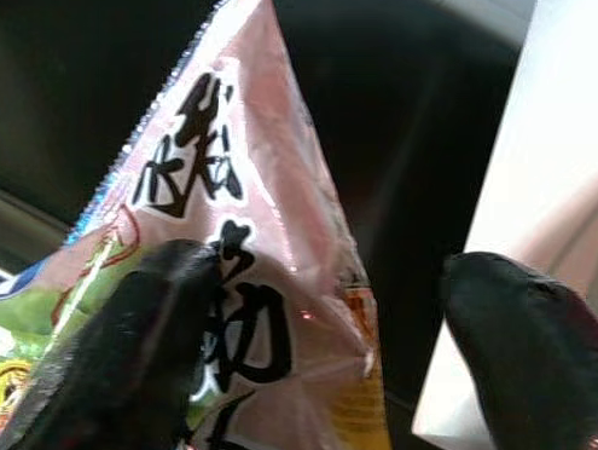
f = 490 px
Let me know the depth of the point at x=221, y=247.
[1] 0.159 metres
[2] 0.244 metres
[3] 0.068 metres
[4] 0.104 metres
4
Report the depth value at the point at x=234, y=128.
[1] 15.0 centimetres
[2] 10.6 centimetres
2
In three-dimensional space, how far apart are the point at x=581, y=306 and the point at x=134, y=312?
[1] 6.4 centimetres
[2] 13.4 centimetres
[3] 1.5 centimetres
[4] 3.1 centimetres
1
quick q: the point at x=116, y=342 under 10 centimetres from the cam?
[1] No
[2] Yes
2
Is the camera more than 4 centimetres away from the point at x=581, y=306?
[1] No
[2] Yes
2
